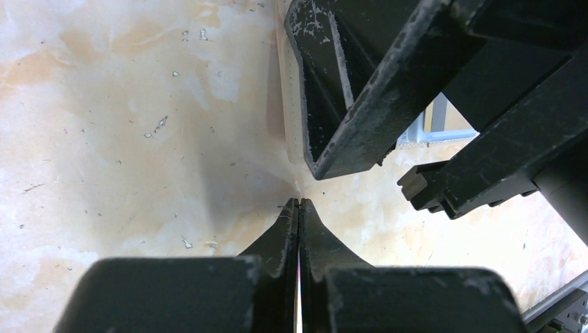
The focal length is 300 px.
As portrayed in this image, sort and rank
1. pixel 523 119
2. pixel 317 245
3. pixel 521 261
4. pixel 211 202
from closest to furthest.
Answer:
pixel 523 119 → pixel 317 245 → pixel 211 202 → pixel 521 261

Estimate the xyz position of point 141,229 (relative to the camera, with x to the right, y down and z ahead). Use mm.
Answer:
(-64, 26, 122)

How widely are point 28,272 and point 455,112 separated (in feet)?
0.747

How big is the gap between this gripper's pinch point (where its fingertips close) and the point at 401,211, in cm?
7.9

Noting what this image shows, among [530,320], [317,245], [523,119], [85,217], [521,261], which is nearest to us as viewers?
[523,119]

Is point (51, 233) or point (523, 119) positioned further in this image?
point (51, 233)

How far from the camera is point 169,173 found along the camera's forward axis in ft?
0.400

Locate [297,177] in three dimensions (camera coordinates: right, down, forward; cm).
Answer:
(-0.1, 0.5, 15.1)

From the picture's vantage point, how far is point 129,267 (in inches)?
1.32

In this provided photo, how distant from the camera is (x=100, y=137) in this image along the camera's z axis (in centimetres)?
10.8

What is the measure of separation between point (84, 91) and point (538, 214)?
0.364 m

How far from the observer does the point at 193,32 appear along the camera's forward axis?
115 mm

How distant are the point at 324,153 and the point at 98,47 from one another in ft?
0.286

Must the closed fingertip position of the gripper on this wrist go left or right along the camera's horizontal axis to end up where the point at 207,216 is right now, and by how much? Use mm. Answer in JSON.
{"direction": "left", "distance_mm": 41}

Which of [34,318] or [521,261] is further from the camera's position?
[521,261]

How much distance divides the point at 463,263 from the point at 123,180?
0.250 m

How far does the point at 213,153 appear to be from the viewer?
5.07 inches

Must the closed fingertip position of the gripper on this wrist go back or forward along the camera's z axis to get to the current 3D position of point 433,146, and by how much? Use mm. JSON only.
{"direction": "forward", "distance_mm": 44}

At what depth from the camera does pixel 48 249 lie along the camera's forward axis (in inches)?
4.25

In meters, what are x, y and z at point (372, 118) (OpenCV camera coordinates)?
(0.018, -0.012, 0.073)

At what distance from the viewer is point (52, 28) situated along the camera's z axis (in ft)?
0.315

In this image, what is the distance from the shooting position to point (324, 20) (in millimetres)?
100

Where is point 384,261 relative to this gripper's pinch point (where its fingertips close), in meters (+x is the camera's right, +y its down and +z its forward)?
(0.056, 0.043, 0.046)

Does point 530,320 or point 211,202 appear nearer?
point 211,202

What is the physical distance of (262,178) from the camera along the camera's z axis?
0.466 ft

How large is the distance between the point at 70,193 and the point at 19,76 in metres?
0.041

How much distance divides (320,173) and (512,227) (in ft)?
0.865
